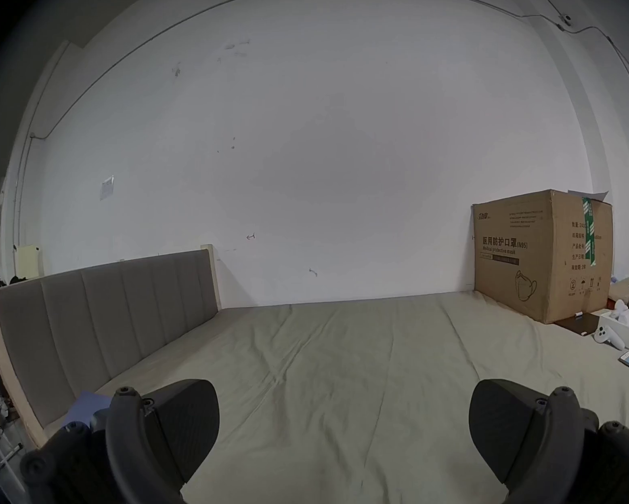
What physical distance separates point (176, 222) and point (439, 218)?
1590mm

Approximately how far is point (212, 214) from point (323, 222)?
664 millimetres

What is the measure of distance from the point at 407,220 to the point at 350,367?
880 mm

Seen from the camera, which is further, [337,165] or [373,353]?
[337,165]

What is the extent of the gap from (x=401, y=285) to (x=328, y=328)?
1.834 ft

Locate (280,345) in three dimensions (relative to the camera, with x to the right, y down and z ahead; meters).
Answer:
(-0.118, 0.307, 0.716)

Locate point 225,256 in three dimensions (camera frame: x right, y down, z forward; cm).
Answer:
(-52.7, 2.1, 130.5)

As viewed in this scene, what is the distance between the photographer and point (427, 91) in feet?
3.532

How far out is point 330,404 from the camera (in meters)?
0.399

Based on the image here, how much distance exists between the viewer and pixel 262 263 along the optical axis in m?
1.279

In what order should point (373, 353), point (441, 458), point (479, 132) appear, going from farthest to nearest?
point (479, 132), point (373, 353), point (441, 458)

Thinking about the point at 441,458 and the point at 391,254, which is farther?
the point at 391,254

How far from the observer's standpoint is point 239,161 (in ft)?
4.137

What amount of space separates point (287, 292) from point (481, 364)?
3.349 ft

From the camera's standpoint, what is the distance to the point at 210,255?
1269mm

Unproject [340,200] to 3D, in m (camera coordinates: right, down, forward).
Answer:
(0.132, -0.277, 1.201)

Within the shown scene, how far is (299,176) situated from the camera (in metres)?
1.222

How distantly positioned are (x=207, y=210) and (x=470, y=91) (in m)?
1.830

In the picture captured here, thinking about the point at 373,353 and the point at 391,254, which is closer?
the point at 373,353

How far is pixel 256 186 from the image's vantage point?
1.257 metres

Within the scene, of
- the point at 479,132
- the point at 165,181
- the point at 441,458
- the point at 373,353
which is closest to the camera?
the point at 441,458

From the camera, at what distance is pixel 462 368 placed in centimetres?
42.9

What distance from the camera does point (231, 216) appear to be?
128.6 centimetres
